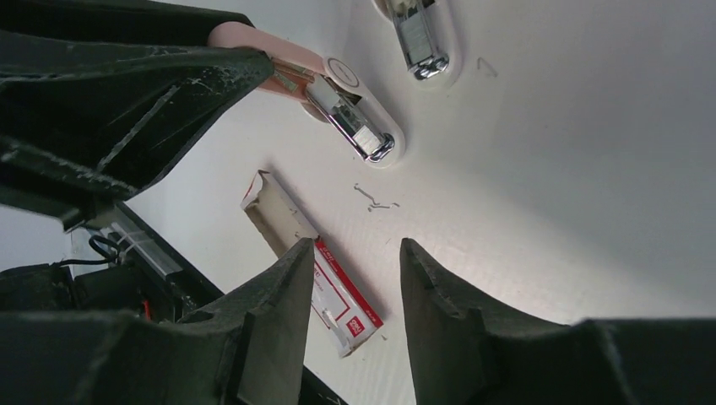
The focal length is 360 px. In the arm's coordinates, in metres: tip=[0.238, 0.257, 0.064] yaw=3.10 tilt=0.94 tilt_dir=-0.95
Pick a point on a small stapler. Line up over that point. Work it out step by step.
Small stapler: at (353, 116)
Spot straight below the gripper: (431, 216)
Error right in the picture ~ -0.034 m
Error up in the picture ~ 0.053 m
Picture right, in the arm's axes = (cos(yaw), sin(yaw)) = (cos(3.10), sin(3.10)) = (-0.999, 0.042)
Picture up, in the arm's axes = (-sin(yaw), cos(yaw)) = (-0.042, -0.999)
Move = error right * picture right + error up * picture up = -0.034 * (-0.999, 0.042) + 0.053 * (-0.042, -0.999) = (0.032, -0.054) m
Goal = tip + move = (0.238, 0.257) + (0.032, -0.054) = (0.270, 0.203) m
Length of the move = sqrt(0.032**2 + (-0.054)**2) = 0.063 m
Already lined up (within 0.02 m)? 0.063 >= 0.02, so no
